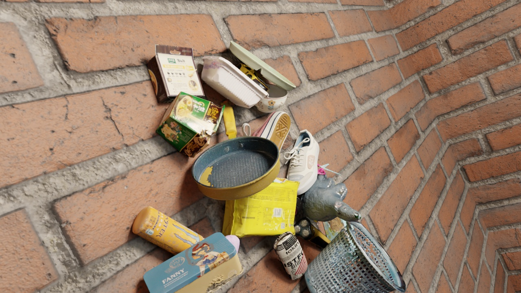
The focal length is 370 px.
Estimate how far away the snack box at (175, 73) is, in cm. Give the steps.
Edge pixels: (168, 45), (168, 102)
Physical size parallel to the image plane ~ 13.8 cm
Apparent size = 102 - 45 = 57 px
Distance = focal length * physical size / apparent size = 370 * 13.8 / 57 = 89.6 cm
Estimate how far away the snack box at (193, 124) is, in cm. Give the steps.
Edge pixels: (207, 100), (179, 151)
Physical size parallel to the image plane ~ 13.3 cm
Apparent size = sqrt((207 - 179)**2 + (151 - 100)**2) = 58 px
Distance = focal length * physical size / apparent size = 370 * 13.3 / 58 = 84.8 cm
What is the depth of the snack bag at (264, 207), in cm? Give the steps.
Edge pixels: (225, 207), (295, 207)
Physical size parallel to the image plane ~ 17.7 cm
Apparent size = 295 - 225 = 70 px
Distance = focal length * physical size / apparent size = 370 * 17.7 / 70 = 93.6 cm
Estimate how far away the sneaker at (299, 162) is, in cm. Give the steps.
Edge pixels: (303, 129), (299, 195)
Physical size parallel to the image plane ~ 19.8 cm
Apparent size = sqrt((303 - 299)**2 + (195 - 129)**2) = 66 px
Distance = focal length * physical size / apparent size = 370 * 19.8 / 66 = 111.0 cm
